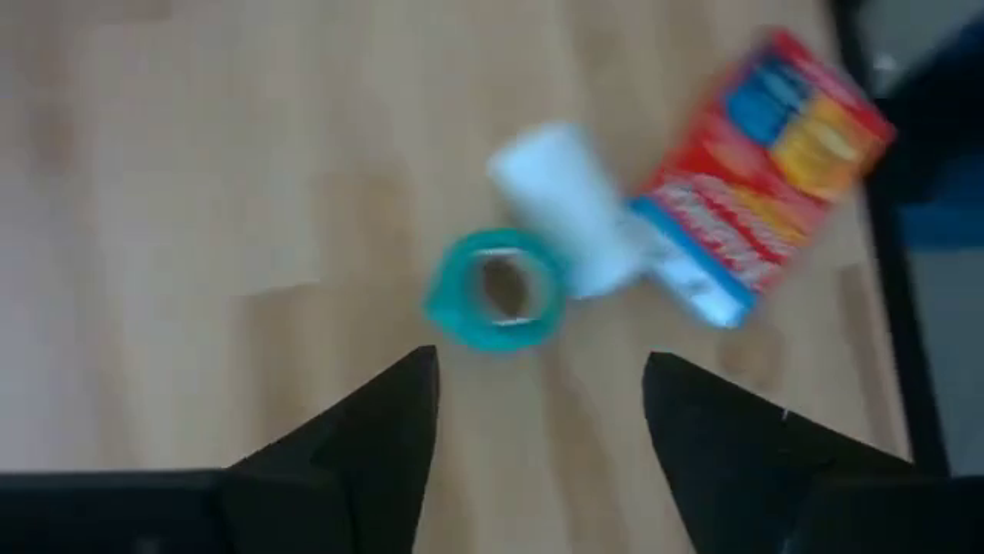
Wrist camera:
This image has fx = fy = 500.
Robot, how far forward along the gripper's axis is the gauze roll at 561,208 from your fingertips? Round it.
approx. 10cm

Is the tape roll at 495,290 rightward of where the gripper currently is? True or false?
false

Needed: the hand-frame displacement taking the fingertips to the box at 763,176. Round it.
11cm to the right, then 2cm up, then 12cm forward

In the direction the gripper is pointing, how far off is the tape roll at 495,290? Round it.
approx. 11cm

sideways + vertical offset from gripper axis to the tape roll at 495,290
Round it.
1cm to the left, then 2cm down

